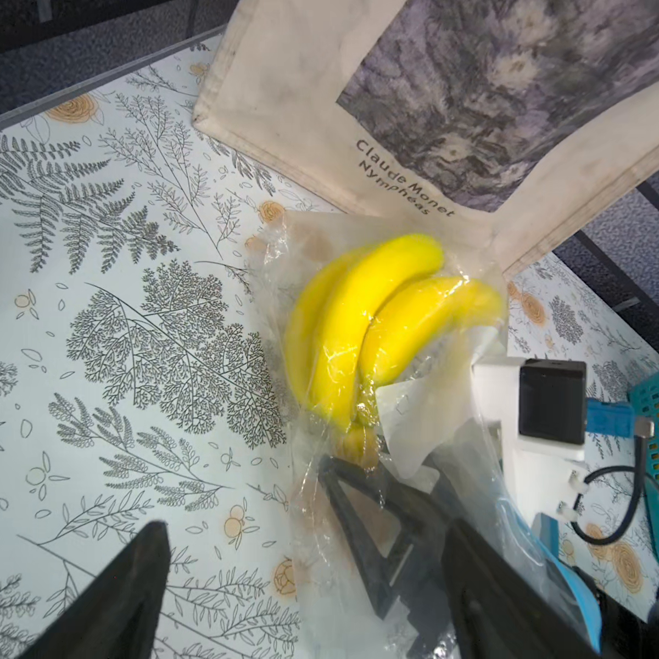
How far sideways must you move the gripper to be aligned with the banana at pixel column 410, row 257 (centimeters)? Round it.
7 cm to the right

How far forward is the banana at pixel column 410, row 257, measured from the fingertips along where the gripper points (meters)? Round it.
0.17 m

